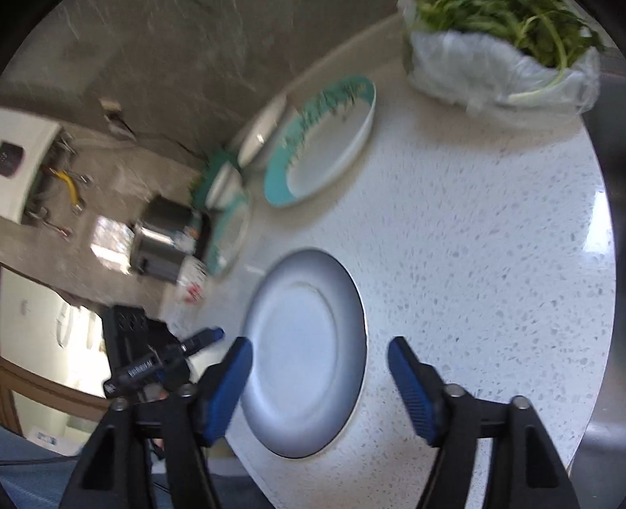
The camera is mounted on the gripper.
depth at the spot at pixel (398, 73) (cm): 22
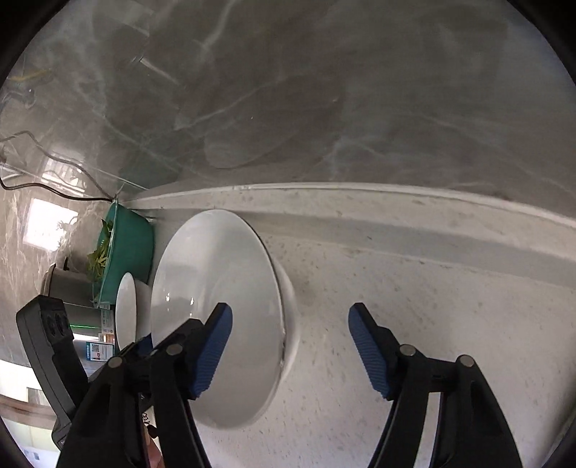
depth at the spot at pixel (324, 197) (cm): 15
